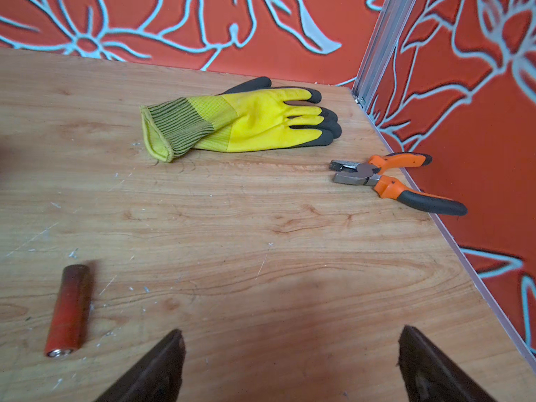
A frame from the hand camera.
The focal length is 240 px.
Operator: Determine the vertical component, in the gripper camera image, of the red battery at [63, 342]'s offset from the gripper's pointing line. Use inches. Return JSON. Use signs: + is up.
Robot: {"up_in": -1.3}
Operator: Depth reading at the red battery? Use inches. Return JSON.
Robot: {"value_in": 5.1}
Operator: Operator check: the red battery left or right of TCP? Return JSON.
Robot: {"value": "left"}
